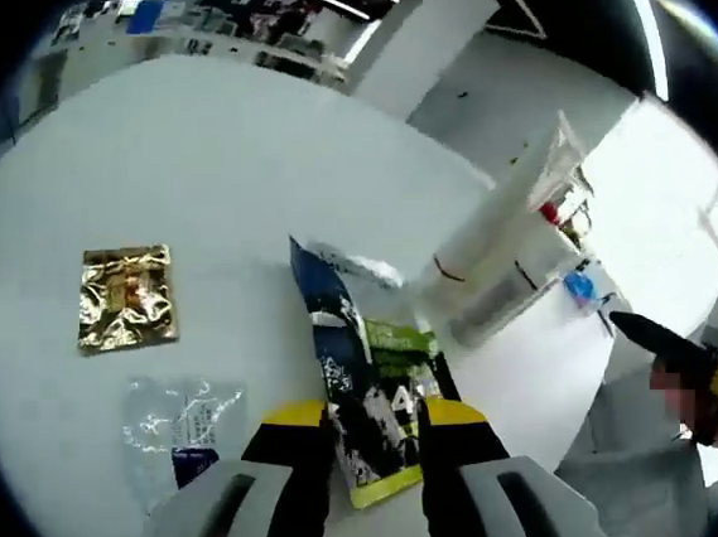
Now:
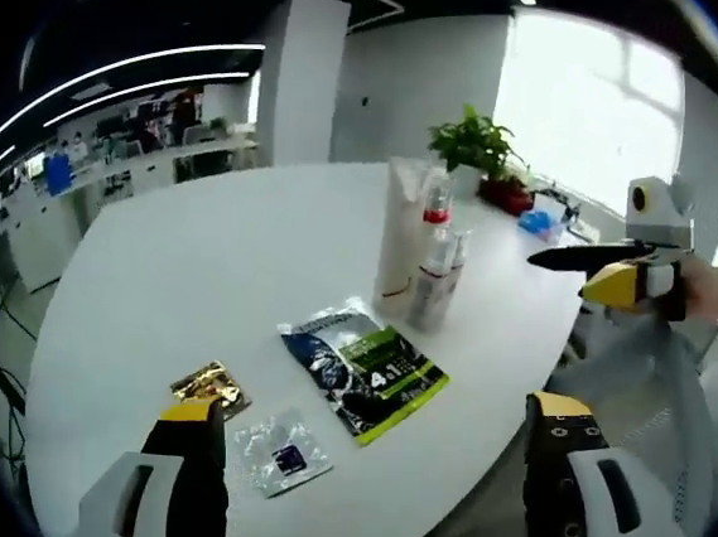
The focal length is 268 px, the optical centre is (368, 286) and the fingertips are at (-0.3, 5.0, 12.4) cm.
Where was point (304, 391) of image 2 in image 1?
[273, 362]
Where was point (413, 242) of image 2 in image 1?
[505, 231]
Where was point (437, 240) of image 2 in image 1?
[553, 240]
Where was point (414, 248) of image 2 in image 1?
[502, 240]
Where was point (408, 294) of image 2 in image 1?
[472, 291]
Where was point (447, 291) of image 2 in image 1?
[520, 312]
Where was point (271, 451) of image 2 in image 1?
[174, 444]
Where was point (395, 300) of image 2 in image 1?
[451, 288]
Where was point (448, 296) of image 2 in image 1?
[513, 318]
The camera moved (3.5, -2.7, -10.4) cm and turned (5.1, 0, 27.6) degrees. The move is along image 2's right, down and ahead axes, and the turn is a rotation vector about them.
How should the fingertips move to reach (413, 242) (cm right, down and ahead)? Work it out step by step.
Match in image 1: (505, 231)
Lens distortion: too large to triangulate
Depth ≈ 28.2 cm
Right of the camera = (x − centre x) × depth / focal length = (413 − 368) × 28.2 / 268 = 4.7 cm
Down from the camera = (y − centre y) × depth / focal length = (242 − 286) × 28.2 / 268 = -4.6 cm
From the fingertips = (right, down, depth) − fingertips = (4.7, -4.6, 28.2) − (-0.3, 5.0, 12.4) = (5.0, -9.6, 15.8) cm
Between the fingers? no
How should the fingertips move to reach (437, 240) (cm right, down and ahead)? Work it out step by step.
Match in image 1: (553, 240)
Lens distortion: too large to triangulate
Depth ≈ 25.6 cm
Right of the camera ≈ 6.8 cm
Down from the camera ≈ -4.6 cm
From the fingertips = (right, down, depth) − fingertips = (6.8, -4.6, 25.6) − (-0.3, 5.0, 12.4) = (7.1, -9.6, 13.2) cm
Between the fingers? no
